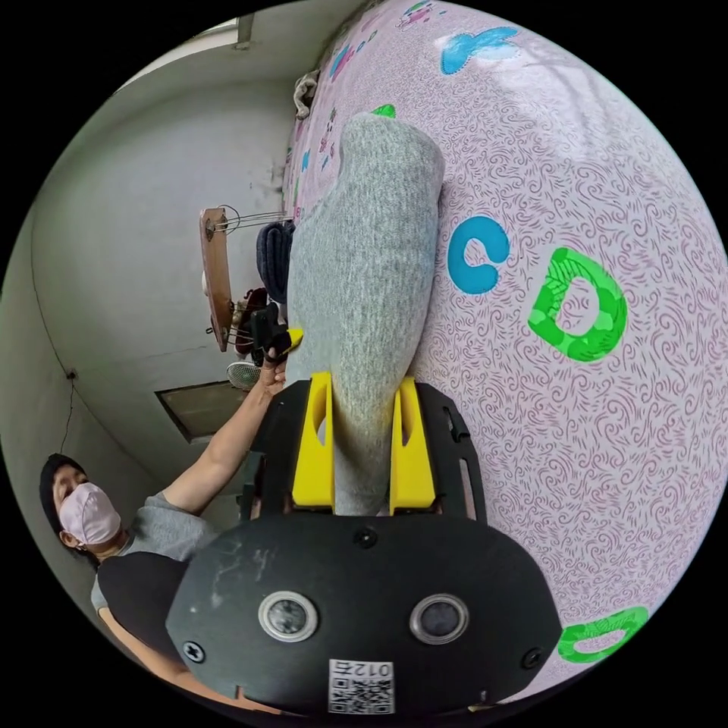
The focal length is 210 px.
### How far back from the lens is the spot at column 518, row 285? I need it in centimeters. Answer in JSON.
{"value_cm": 6.2}

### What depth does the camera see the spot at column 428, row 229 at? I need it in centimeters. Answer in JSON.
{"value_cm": 7.9}

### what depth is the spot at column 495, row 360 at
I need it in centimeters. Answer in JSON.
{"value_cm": 7.7}

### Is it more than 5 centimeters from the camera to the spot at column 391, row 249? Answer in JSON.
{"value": true}

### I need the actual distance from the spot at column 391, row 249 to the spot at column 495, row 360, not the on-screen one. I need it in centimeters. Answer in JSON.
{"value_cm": 6.3}

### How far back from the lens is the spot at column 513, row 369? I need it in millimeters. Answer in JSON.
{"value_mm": 70}

